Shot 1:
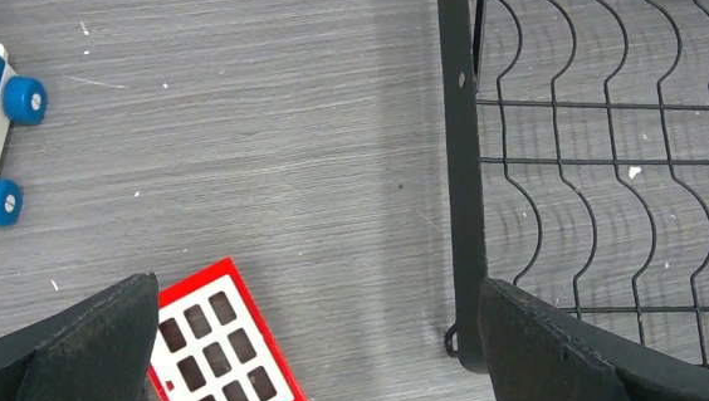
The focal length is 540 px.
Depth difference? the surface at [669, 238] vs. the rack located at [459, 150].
Roughly 55 mm.
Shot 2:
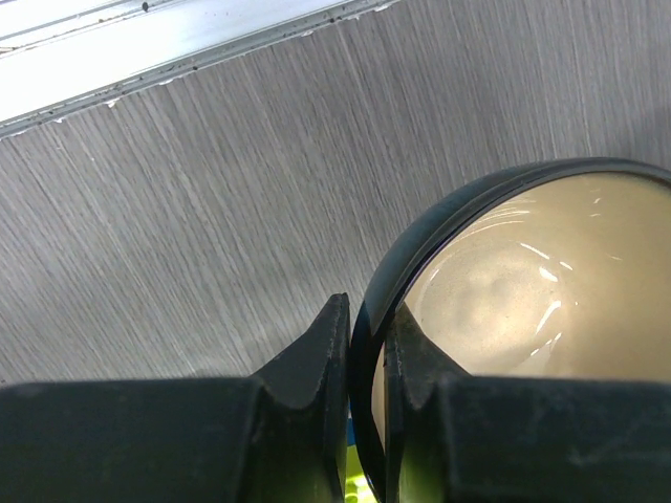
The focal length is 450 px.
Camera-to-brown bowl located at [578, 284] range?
The brown bowl located at [578, 284] sits about 160 mm away.
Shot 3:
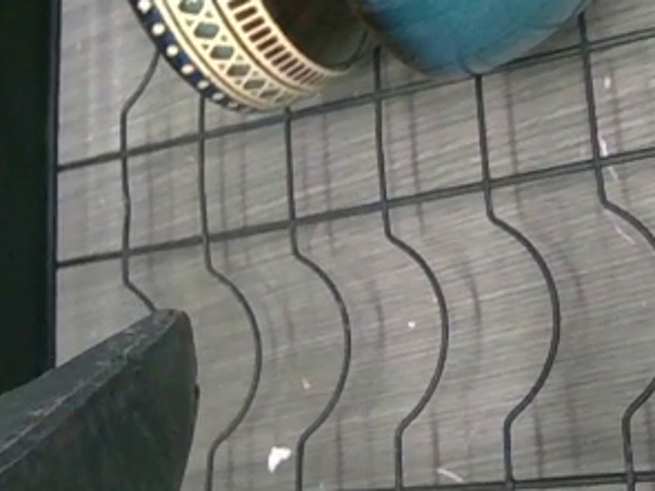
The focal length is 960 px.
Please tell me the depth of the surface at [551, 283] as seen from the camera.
That's 296 mm.
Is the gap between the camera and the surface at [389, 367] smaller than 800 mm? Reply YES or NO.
YES
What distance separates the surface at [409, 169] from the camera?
The camera is 330 mm from the surface at [409, 169].
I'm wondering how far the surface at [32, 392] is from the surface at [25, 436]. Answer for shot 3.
Around 17 mm, point to point.
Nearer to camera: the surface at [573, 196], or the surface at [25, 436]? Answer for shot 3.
The surface at [25, 436], it seems.
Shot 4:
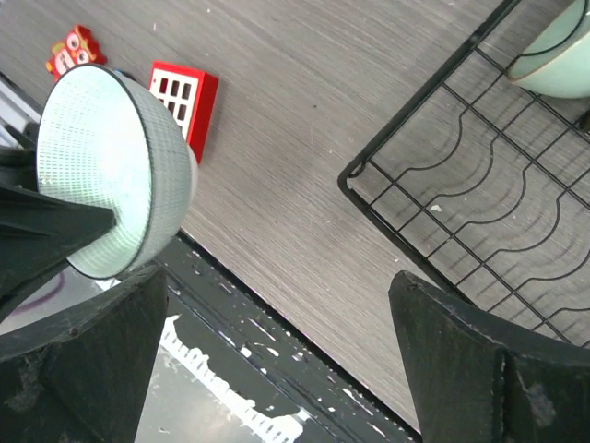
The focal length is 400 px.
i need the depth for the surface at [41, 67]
It's about 500 mm away.
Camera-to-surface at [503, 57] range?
About 351 mm.
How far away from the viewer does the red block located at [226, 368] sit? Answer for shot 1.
Around 266 mm.
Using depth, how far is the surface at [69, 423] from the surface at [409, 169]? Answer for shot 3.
About 234 mm, straight-line.
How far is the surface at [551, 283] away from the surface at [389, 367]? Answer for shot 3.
About 63 mm.
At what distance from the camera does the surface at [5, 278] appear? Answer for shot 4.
The surface at [5, 278] sits about 190 mm away.
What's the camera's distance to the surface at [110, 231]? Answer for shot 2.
Somewhere near 205 mm.
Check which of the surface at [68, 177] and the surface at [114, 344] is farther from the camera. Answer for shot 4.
The surface at [68, 177], I'd say.
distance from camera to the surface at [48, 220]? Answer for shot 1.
Roughly 308 mm.
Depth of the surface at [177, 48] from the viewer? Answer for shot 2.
Roughly 204 mm from the viewpoint.
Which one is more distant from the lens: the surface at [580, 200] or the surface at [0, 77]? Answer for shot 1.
The surface at [580, 200], it's more distant.
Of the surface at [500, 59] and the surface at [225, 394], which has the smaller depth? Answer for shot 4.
The surface at [500, 59] is nearer.
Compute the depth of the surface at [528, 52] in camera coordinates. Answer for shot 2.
Looks like 230 mm.
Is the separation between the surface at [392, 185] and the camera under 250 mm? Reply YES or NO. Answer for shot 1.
NO
